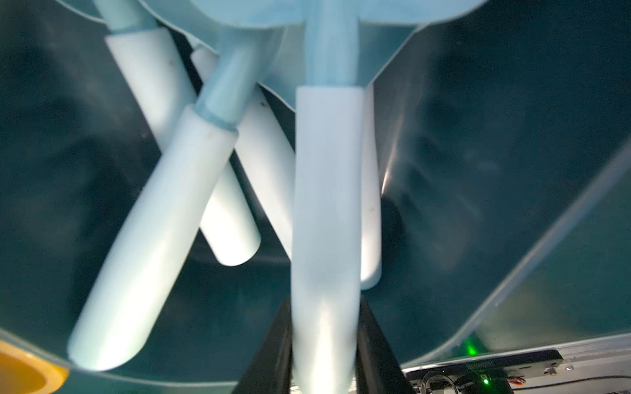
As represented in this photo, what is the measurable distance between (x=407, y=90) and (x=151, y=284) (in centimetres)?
12.6

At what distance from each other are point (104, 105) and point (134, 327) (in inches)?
3.40

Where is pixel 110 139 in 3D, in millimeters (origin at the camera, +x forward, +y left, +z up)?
(100, 92, 20)

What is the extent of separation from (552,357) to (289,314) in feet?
1.34

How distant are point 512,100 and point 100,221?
6.27 inches

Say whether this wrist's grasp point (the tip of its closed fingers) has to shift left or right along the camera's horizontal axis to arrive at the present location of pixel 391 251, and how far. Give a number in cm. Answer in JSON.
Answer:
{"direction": "right", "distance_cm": 3.8}

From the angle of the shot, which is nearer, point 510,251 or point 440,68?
point 510,251

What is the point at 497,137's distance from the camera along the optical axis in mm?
67

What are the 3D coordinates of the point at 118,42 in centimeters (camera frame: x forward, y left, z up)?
(6.9, 6.2, 4.2)

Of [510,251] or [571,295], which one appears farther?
[571,295]

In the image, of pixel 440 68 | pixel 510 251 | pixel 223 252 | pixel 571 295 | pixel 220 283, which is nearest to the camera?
pixel 510 251

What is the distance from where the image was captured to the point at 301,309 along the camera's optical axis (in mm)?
66

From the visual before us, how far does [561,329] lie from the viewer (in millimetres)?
262

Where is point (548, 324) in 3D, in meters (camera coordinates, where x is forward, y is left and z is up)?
(0.253, -0.266, -0.147)

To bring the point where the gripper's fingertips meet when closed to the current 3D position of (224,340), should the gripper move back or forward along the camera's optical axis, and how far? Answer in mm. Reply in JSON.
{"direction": "forward", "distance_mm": 20}

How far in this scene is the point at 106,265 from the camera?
0.264 ft

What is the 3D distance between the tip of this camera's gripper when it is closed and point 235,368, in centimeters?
5.6

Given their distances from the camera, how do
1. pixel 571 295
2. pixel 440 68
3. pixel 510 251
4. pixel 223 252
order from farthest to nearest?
pixel 571 295, pixel 223 252, pixel 440 68, pixel 510 251

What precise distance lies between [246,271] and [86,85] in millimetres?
112

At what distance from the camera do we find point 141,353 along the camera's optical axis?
0.10m

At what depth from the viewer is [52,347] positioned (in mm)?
83

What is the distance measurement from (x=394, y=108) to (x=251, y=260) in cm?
11.8

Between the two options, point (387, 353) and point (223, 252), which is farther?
point (223, 252)

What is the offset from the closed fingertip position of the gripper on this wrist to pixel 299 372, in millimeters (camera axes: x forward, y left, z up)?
(-20, 10, -8)

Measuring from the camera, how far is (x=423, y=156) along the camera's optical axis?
9.9cm

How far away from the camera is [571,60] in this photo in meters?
0.05

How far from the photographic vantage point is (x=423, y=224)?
103 millimetres
